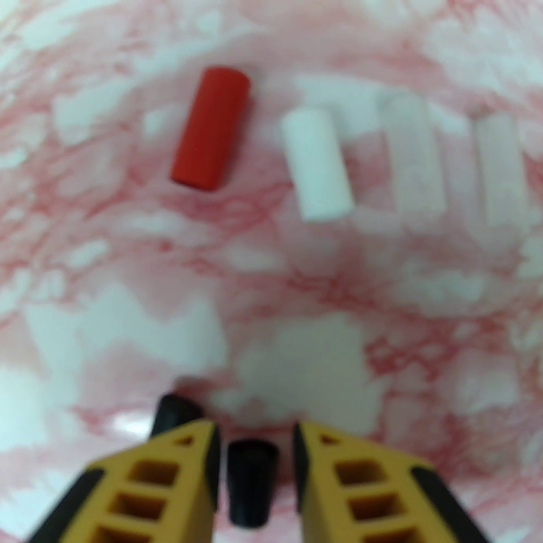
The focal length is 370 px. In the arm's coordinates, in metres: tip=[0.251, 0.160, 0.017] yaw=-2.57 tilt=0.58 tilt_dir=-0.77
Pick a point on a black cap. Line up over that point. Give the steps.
Black cap: pixel (253, 460)
Going straight down, the gripper lands at: (273, 420)
Gap right in the image ≈ -0.005 m
Gap up in the image ≈ -0.010 m
Image right, in the arm's axes = (cos(yaw), sin(yaw)) = (cos(-2.57), sin(-2.57)) = (-0.841, -0.541)
Image up, in the arm's axes = (-sin(yaw), cos(yaw)) = (0.541, -0.841)
Move = gap right * image right + gap up * image up = -0.005 * (-0.841, -0.541) + (-0.010) * (0.541, -0.841) = (-0.001, 0.011) m
New position = tip + move = (0.251, 0.160) + (-0.001, 0.011) = (0.250, 0.171) m
Length of the move = sqrt((-0.001)^2 + 0.011^2) = 0.011 m
Lined up before moving (within 0.02 m)? 0.011 < 0.02, so yes
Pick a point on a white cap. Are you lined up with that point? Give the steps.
White cap: pixel (311, 145)
Going straight down, the gripper lands at: (273, 420)
Gap right in the image ≈ 0.013 m
Gap up in the image ≈ 0.081 m
Image right, in the arm's axes = (cos(yaw), sin(yaw)) = (cos(-2.57), sin(-2.57)) = (-0.841, -0.541)
Image up, in the arm's axes = (-sin(yaw), cos(yaw)) = (0.541, -0.841)
Move = gap right * image right + gap up * image up = 0.013 * (-0.841, -0.541) + 0.081 * (0.541, -0.841) = (0.033, -0.075) m
New position = tip + move = (0.251, 0.160) + (0.033, -0.075) = (0.284, 0.085) m
Length of the move = sqrt(0.033^2 + (-0.075)^2) = 0.082 m
Lined up (within 0.02 m)? 0.082 >= 0.02, so no
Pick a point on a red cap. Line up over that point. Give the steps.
Red cap: pixel (210, 134)
Going straight down, the gripper lands at: (273, 420)
Gap right in the image ≈ -0.015 m
Gap up in the image ≈ 0.087 m
Image right, in the arm's axes = (cos(yaw), sin(yaw)) = (cos(-2.57), sin(-2.57)) = (-0.841, -0.541)
Image up, in the arm's axes = (-sin(yaw), cos(yaw)) = (0.541, -0.841)
Move = gap right * image right + gap up * image up = -0.015 * (-0.841, -0.541) + 0.087 * (0.541, -0.841) = (0.060, -0.065) m
New position = tip + move = (0.251, 0.160) + (0.060, -0.065) = (0.311, 0.095) m
Length of the move = sqrt(0.060^2 + (-0.065)^2) = 0.088 m
Lined up before moving (within 0.02 m)? 0.088 >= 0.02, so no
